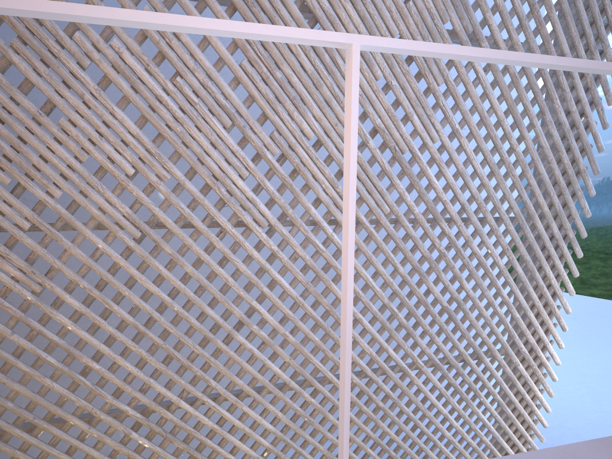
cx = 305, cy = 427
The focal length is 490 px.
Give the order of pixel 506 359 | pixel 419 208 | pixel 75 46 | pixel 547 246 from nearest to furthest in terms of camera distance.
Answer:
pixel 75 46 → pixel 547 246 → pixel 506 359 → pixel 419 208

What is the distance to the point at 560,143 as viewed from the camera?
102 inches

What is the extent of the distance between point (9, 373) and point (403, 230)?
9.34 feet

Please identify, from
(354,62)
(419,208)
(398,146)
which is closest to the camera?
(354,62)

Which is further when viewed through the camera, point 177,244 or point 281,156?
point 177,244

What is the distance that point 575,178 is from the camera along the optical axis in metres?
2.73

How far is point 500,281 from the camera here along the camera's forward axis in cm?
404

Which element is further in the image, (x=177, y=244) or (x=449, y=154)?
(x=177, y=244)

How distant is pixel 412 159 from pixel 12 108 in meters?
1.66

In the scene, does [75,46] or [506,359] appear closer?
[75,46]

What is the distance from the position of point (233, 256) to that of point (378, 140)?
1.89 m

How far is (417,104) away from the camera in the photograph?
2.18 meters

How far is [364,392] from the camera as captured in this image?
263cm

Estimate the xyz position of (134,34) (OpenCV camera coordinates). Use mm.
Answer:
(-935, -2135, 2676)

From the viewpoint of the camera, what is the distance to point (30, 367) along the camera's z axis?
1.90 metres

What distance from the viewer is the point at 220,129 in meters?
1.88

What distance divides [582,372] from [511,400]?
10.8 feet

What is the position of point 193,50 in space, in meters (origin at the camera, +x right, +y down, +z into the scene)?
(-0.40, -1.35, 1.76)

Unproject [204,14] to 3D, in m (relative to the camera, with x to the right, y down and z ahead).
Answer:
(-0.57, -2.30, 2.74)

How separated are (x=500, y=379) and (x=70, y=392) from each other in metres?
2.40

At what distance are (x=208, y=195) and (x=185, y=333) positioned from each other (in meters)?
1.39

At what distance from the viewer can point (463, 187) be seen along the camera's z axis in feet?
8.25

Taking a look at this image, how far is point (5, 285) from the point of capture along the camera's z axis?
1818 millimetres
